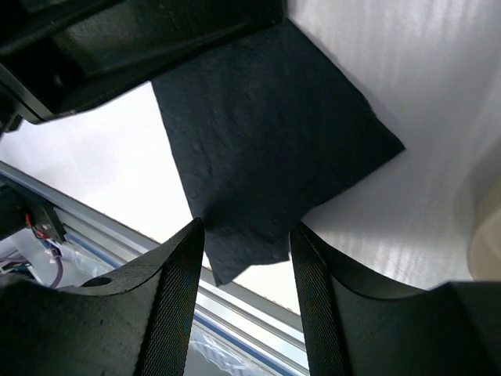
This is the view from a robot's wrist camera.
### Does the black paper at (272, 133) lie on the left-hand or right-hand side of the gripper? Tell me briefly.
Right!

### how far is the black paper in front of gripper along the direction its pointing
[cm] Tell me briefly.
Roughly 1.8 cm.

